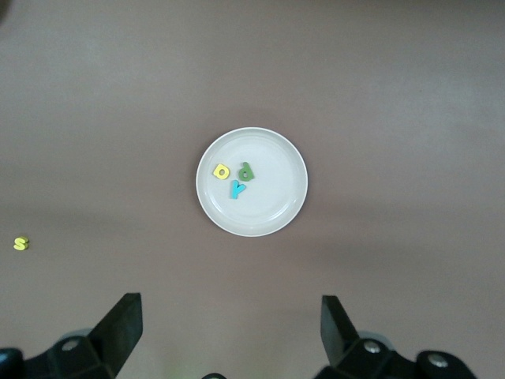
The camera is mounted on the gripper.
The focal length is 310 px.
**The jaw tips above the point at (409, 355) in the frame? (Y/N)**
Y

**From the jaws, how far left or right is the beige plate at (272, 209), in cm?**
4.9 right

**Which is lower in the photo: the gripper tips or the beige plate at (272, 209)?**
the gripper tips

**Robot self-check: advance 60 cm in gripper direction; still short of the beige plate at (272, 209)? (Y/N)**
N

